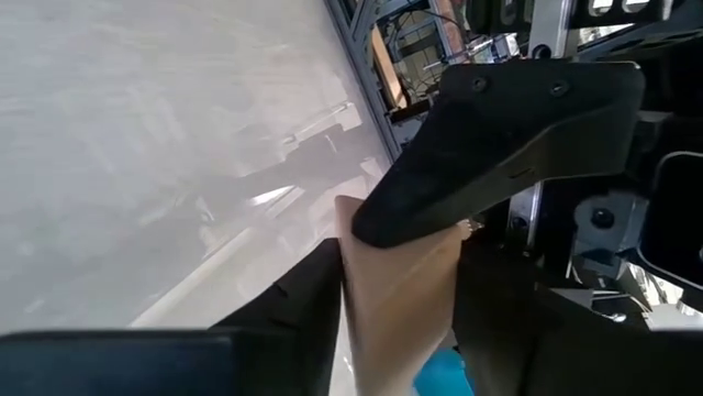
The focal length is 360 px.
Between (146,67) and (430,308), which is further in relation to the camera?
(146,67)

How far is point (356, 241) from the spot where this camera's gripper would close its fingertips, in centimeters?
2.1

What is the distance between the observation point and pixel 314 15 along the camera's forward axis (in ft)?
1.459

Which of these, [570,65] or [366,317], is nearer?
[366,317]

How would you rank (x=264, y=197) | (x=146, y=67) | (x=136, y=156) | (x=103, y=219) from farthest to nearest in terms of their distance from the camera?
(x=264, y=197) > (x=146, y=67) > (x=136, y=156) > (x=103, y=219)

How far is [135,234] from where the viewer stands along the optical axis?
19.3cm

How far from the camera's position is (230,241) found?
0.246 metres

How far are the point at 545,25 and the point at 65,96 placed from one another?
0.218 metres

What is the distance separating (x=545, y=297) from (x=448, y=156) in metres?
0.047

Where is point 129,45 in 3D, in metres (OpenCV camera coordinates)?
(-0.135, -0.093, 0.217)

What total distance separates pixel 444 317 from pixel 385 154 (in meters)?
0.443

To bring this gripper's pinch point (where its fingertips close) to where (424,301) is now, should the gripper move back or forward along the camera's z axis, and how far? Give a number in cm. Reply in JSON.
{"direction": "back", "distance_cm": 2.1}

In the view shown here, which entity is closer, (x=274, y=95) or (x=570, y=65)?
(x=570, y=65)

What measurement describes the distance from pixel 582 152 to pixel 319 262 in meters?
0.080

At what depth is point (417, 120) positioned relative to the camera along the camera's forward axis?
49.4 cm

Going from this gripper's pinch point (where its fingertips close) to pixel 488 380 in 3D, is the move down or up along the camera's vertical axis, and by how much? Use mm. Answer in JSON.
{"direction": "down", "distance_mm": 20}

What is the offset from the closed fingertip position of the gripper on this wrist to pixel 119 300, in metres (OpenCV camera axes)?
(-0.126, 0.033, 0.069)

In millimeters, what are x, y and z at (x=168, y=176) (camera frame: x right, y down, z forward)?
(-110, -13, 218)

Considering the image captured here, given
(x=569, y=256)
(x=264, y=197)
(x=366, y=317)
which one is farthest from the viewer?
(x=264, y=197)

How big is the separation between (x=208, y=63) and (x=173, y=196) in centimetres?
11.4

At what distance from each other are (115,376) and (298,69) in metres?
0.376

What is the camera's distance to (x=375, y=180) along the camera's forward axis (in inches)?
18.59

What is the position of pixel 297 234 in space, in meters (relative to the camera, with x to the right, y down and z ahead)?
(-0.044, 0.032, 0.309)

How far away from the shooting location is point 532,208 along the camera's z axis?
13.3 centimetres

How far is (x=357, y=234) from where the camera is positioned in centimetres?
9.3

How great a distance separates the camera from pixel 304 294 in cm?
7.0

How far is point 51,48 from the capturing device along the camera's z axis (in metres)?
0.180
